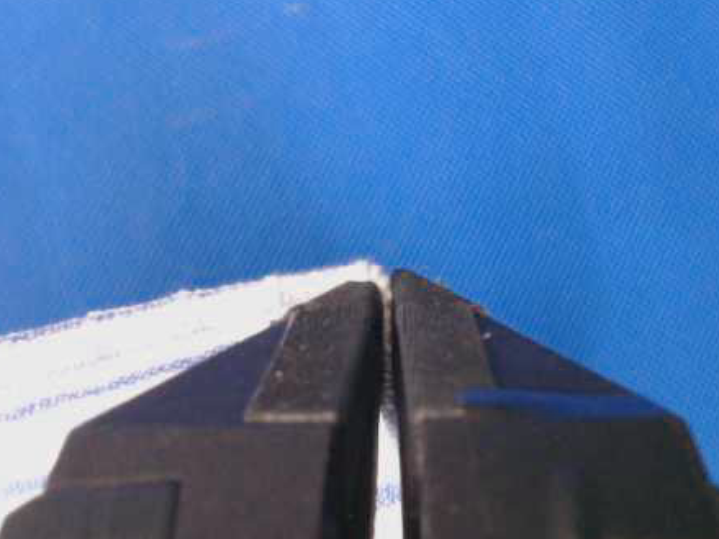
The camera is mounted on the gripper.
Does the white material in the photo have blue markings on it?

Yes, it does.

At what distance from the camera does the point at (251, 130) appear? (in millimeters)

The point at (251, 130) has a depth from the camera of 237 millimeters.

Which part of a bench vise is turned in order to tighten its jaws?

The handle of its screw.

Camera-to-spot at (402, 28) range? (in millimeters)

Seen from the camera, the spot at (402, 28) lies at a depth of 244 millimeters.

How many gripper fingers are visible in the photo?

There are two gripper fingers visible.

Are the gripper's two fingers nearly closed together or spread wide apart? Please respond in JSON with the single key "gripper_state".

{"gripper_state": "nearly closed together"}

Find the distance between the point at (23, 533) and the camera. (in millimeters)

Seen from the camera, the point at (23, 533) lies at a depth of 72 millimeters.

